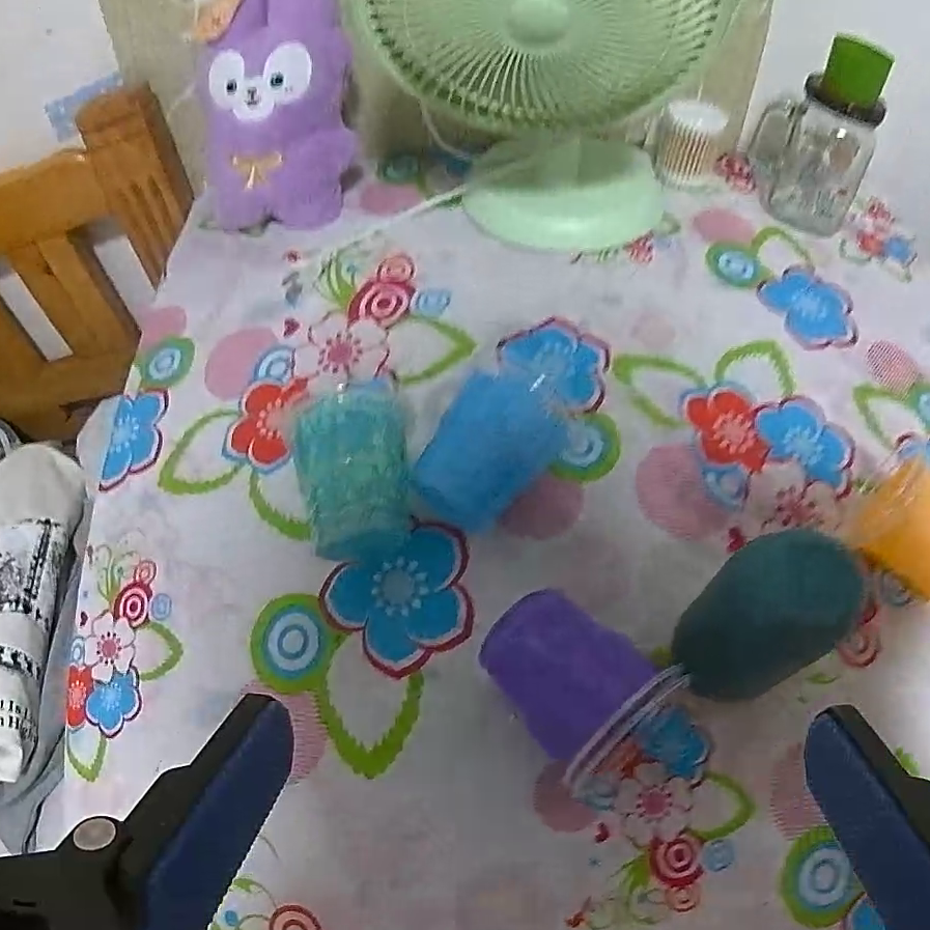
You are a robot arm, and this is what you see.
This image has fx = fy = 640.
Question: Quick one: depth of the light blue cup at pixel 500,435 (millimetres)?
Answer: 321 mm.

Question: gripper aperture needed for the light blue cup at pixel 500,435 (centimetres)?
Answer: 6.0 cm.

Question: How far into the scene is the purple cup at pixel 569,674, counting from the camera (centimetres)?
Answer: 26.6 cm.

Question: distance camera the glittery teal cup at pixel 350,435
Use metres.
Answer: 0.312 m.

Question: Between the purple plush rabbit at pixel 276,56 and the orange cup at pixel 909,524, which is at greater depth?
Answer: The purple plush rabbit.

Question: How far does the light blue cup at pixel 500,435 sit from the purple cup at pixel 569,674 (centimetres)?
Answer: 12.6 cm.

